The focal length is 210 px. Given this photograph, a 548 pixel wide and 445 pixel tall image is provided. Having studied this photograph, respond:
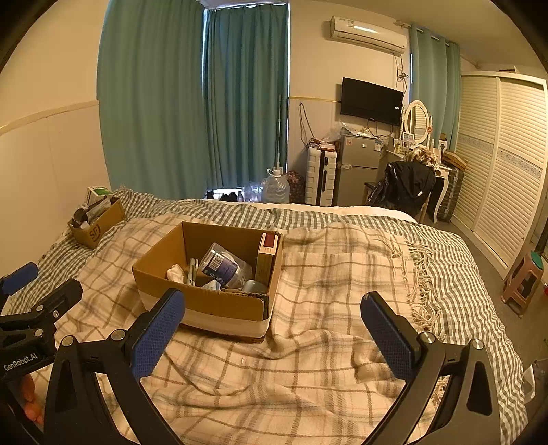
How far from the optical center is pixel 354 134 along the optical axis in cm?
180.7

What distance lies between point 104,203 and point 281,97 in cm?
211.2

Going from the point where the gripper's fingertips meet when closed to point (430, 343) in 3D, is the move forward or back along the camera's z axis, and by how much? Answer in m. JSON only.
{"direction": "back", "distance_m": 0.073}

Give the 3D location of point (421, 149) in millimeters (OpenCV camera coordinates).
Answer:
(1086, -591, 1188)

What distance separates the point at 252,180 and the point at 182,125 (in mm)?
1095

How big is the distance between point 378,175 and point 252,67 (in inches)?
71.78

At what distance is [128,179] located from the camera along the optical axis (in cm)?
103.8

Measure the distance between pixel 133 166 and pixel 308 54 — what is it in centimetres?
205.9

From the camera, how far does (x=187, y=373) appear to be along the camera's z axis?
0.23m

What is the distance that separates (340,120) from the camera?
201.7cm

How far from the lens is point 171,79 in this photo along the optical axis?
1.24 meters

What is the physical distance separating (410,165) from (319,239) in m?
1.18

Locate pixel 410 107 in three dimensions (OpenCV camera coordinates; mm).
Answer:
(1557, -1397, 1736)

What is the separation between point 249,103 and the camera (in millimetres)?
2061

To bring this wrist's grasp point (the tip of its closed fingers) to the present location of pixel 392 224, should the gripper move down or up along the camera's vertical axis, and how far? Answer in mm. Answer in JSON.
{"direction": "up", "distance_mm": 51}

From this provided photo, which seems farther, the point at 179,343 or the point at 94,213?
the point at 94,213

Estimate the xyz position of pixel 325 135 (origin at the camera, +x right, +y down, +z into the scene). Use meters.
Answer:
(0.570, -1.028, 2.105)

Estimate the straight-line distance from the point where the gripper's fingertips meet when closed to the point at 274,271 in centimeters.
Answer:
18.3

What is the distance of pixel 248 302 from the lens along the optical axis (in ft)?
0.84

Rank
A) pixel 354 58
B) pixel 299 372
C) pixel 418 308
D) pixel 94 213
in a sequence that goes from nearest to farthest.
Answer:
pixel 299 372 → pixel 418 308 → pixel 94 213 → pixel 354 58

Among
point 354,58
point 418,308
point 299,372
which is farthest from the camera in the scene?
point 354,58

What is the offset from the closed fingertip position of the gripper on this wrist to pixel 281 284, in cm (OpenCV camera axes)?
(1.3, 7.3, 28.5)

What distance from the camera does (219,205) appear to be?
67.2cm

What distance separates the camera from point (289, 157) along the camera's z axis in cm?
232.8

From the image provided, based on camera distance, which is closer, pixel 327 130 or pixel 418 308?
pixel 418 308

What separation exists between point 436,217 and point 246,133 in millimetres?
2485

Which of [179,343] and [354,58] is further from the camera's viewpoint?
[354,58]
